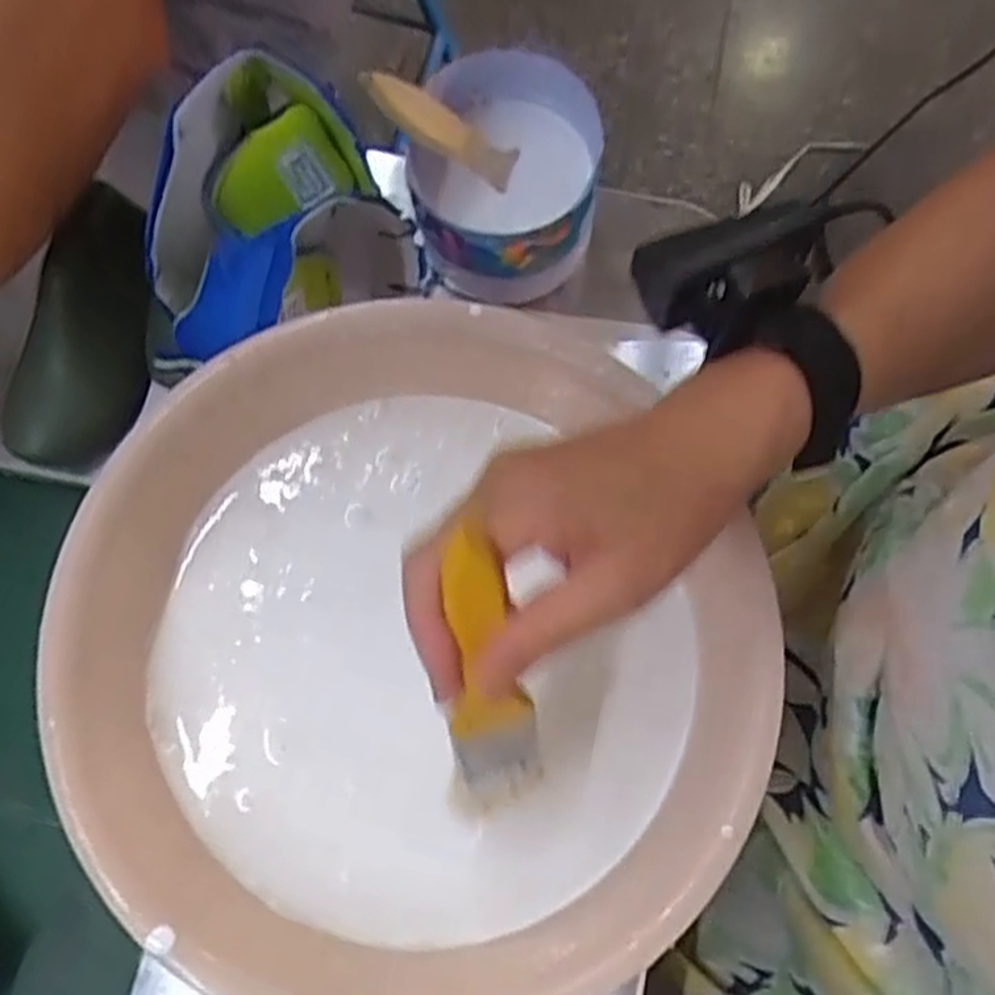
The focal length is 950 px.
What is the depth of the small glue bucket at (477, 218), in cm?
51.8
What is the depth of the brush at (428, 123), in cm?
49.2
